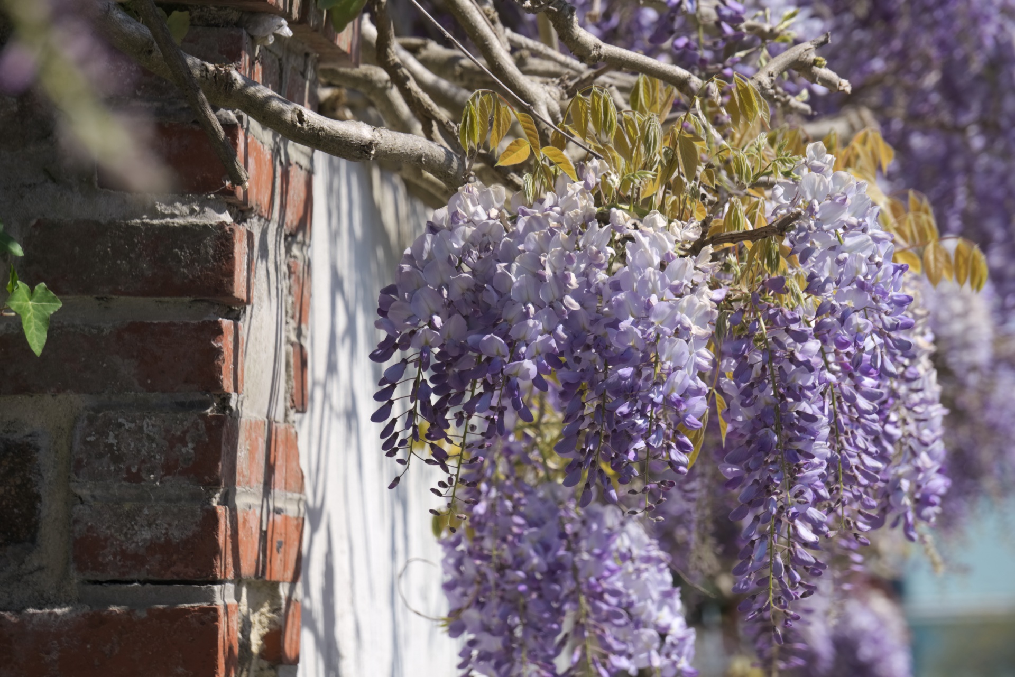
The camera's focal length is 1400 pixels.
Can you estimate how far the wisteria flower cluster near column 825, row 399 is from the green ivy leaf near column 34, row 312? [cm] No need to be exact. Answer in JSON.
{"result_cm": 61}
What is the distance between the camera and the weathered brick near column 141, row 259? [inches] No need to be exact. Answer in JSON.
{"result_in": 42}
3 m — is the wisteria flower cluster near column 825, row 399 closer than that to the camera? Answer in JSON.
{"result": true}
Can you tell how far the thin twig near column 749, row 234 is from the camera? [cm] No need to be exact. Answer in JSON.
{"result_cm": 108}
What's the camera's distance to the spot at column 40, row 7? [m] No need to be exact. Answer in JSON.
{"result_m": 0.99}
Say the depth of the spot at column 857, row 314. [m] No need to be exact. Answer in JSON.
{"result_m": 1.10}
